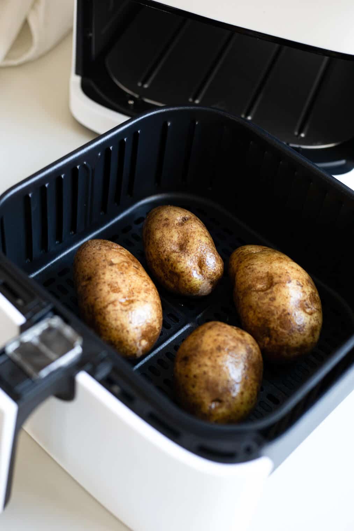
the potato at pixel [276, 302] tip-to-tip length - 0.10 meters
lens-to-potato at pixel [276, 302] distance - 0.78 meters
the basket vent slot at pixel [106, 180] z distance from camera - 0.87 meters
